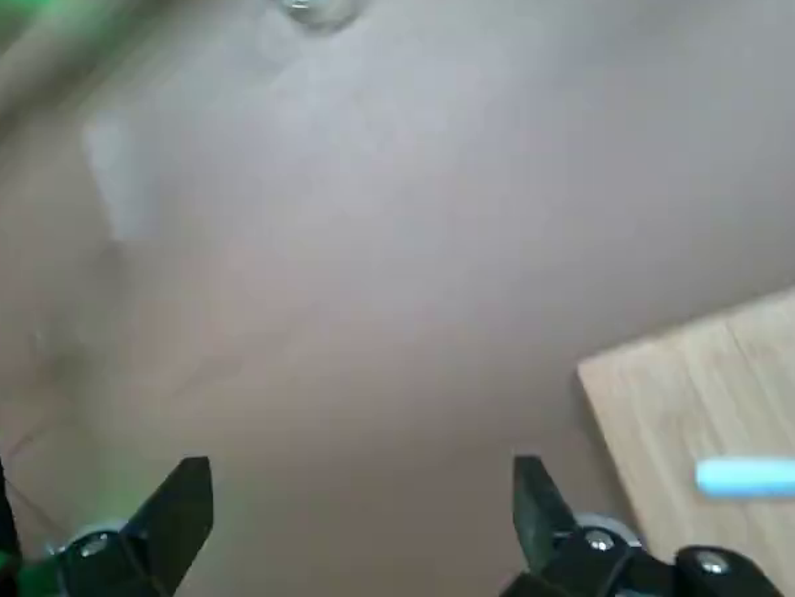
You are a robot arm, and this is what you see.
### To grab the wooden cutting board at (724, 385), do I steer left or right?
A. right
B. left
A

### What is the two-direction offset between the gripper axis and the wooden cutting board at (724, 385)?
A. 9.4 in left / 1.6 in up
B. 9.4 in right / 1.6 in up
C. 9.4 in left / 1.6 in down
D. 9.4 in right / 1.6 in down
D

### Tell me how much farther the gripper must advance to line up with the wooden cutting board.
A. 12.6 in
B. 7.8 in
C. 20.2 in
B

